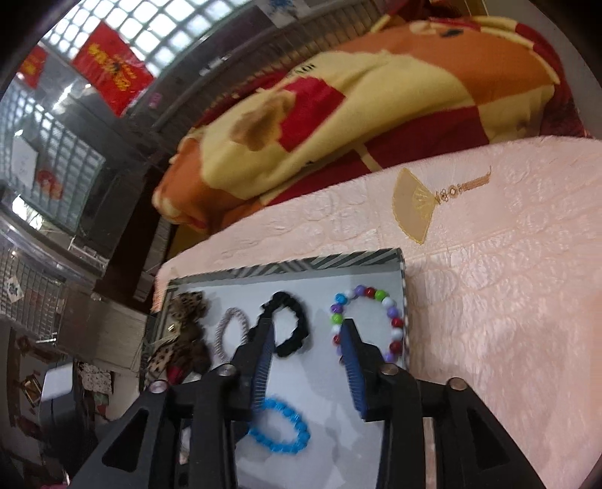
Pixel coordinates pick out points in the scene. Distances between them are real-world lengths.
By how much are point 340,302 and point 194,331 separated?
0.189 meters

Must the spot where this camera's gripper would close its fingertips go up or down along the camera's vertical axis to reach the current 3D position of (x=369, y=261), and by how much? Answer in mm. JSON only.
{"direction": "up", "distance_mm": 40}

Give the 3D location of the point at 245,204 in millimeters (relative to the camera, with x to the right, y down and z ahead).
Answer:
(-77, -82, 294)

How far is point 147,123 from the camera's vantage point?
406 mm

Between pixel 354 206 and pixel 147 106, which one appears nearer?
pixel 354 206

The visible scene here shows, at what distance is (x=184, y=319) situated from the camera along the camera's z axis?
0.268 meters

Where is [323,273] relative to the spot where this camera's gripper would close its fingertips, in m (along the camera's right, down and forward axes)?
(0.017, -0.030, 0.078)

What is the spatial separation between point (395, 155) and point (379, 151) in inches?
0.67

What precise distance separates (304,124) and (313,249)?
5.20 inches

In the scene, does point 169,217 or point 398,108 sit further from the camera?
point 169,217

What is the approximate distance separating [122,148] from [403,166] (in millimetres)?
710

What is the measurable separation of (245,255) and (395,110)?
0.753 feet

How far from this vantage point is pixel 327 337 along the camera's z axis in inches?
7.47

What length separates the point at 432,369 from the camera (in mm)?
138

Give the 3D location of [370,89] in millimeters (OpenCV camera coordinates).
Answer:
(61, -159, 158)

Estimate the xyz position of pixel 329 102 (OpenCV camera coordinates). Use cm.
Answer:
(2.6, -16.1, 18.6)

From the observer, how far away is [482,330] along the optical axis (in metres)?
0.128

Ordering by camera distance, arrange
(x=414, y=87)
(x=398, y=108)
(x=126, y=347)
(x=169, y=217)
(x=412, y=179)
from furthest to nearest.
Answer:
(x=126, y=347) → (x=169, y=217) → (x=412, y=179) → (x=398, y=108) → (x=414, y=87)

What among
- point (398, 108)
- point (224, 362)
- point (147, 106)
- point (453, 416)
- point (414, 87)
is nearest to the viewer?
point (453, 416)

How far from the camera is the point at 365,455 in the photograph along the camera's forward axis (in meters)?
0.127

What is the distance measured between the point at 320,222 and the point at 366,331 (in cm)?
11.6

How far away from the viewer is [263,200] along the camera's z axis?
275 mm

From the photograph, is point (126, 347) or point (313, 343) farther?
point (126, 347)

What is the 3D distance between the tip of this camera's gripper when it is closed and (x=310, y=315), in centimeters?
7.9

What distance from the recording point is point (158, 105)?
0.374 m

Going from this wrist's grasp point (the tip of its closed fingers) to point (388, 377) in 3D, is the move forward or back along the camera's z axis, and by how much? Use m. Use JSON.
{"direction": "back", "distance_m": 0.058}

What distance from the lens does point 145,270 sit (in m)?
0.469
